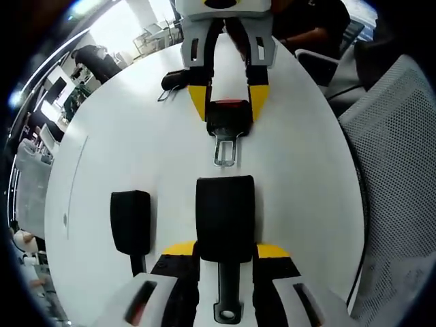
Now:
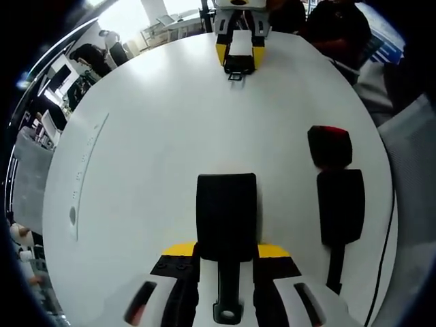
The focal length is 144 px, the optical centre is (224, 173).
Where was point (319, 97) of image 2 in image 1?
hidden
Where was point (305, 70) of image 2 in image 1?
hidden
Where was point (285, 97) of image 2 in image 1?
hidden
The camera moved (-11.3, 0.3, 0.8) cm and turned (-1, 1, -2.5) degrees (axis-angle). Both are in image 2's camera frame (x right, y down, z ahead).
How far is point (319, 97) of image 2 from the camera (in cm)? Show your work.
In image 1: hidden, so can't triangulate
Depth ≈ 17.4 cm
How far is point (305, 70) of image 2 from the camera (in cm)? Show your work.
In image 1: hidden, so can't triangulate
Depth ≈ 20.2 cm
